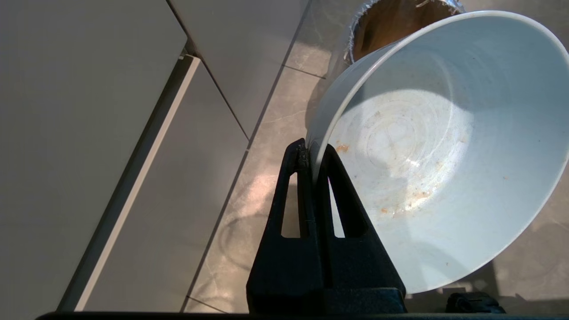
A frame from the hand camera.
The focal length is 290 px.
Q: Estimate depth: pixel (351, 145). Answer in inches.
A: 7.8
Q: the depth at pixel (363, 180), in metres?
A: 0.213
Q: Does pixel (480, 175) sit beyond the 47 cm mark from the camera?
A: no
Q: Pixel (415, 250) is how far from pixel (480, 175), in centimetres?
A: 7.1
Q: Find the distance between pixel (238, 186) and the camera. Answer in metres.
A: 0.713
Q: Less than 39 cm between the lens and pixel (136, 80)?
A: yes
